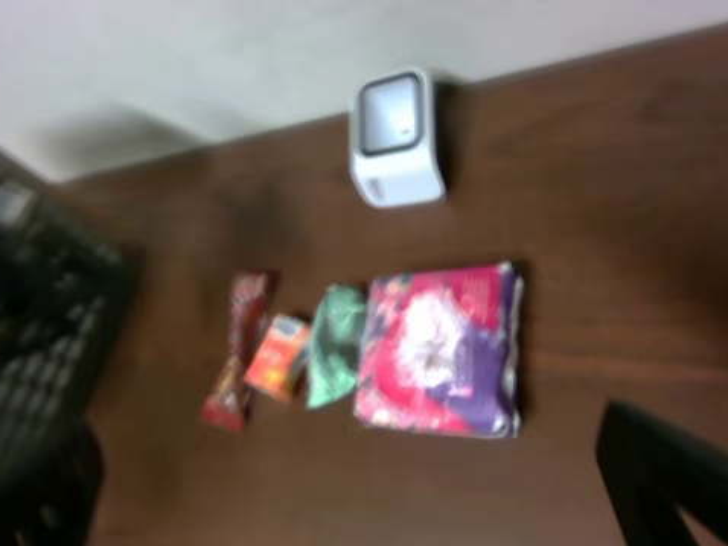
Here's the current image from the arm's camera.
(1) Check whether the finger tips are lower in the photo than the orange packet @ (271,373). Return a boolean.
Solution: true
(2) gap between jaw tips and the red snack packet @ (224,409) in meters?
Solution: 0.445 m
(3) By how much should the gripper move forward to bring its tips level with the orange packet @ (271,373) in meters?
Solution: 0.323 m
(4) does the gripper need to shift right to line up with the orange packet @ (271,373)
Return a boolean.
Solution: false
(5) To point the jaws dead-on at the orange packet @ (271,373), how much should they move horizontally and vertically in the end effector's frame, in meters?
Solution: left: 0.065 m and down: 0.217 m
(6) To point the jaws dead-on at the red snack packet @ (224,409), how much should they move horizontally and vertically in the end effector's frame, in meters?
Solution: left: 0.118 m and down: 0.271 m
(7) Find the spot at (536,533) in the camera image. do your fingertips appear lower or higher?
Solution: higher
